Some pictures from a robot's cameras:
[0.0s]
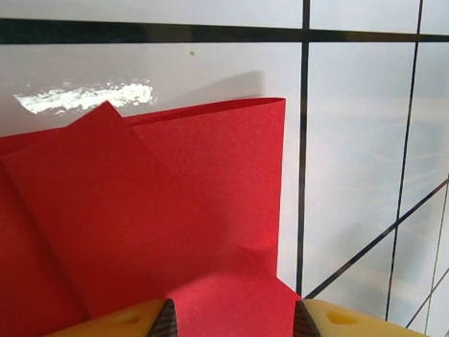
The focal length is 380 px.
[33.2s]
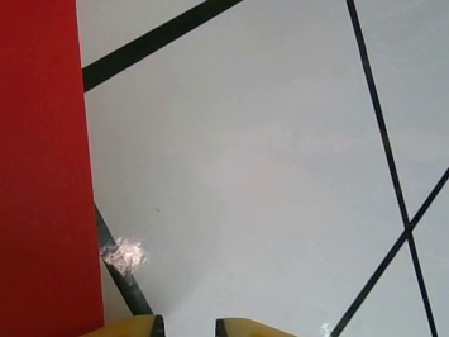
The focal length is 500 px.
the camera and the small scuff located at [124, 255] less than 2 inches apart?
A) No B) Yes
A
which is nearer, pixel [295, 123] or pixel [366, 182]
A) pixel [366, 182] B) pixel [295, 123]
B
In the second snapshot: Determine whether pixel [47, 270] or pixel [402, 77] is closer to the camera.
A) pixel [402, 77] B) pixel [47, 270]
B
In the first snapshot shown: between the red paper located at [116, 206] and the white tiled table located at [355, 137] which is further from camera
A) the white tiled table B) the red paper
A
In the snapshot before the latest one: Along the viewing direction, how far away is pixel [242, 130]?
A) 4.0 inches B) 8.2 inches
A
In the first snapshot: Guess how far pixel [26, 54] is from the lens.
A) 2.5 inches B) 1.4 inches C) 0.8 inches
A
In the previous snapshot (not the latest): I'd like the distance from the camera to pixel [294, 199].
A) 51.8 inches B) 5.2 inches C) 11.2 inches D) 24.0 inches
B
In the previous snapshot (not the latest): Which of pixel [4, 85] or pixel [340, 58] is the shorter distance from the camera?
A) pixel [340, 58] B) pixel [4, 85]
B
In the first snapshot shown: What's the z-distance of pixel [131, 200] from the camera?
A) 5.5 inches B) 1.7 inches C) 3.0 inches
C
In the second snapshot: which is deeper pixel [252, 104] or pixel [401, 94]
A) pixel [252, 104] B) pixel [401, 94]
B
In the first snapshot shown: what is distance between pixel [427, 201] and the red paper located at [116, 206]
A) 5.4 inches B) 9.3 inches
B
